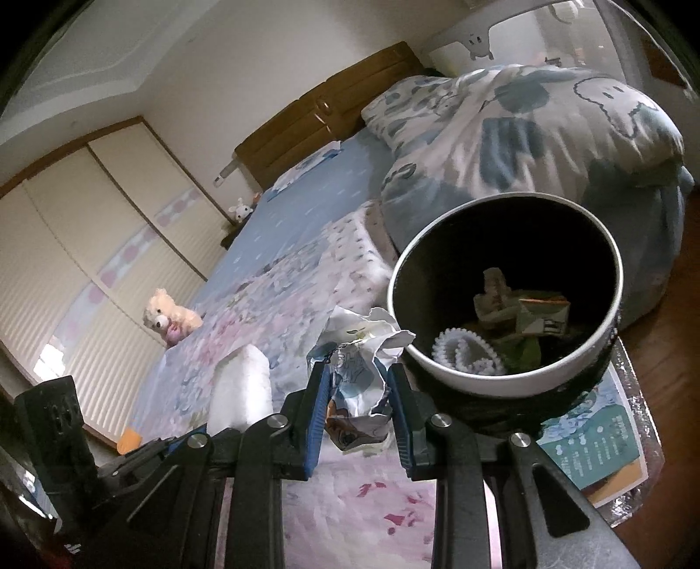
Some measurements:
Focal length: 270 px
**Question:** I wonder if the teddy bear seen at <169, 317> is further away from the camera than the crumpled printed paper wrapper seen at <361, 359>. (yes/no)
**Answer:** Yes.

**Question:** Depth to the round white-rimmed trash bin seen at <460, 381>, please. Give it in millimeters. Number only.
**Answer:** 153

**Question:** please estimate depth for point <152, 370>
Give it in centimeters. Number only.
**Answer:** 67.2

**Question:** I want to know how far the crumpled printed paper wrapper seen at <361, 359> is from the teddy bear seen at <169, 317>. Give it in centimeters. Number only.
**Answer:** 79.1

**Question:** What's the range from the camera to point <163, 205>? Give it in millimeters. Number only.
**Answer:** 1799

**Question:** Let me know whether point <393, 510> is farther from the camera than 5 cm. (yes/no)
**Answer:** Yes.

